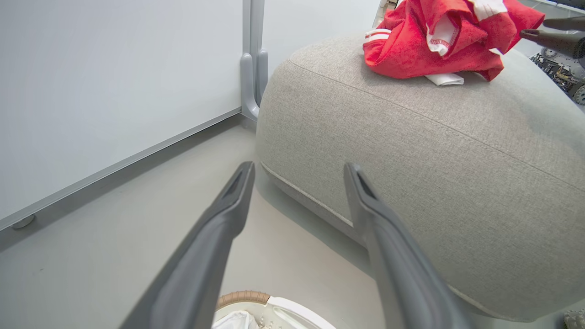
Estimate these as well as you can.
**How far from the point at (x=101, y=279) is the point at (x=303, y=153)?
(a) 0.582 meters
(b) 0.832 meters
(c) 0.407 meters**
c

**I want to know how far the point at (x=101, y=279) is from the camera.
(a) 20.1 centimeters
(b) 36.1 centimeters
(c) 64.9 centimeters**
b

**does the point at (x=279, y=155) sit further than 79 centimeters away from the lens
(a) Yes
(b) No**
b

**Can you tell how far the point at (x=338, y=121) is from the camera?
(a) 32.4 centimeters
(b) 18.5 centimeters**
a

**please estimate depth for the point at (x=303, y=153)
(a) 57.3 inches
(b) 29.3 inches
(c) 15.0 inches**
c

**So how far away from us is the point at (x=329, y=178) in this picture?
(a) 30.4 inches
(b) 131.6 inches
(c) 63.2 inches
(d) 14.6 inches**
d

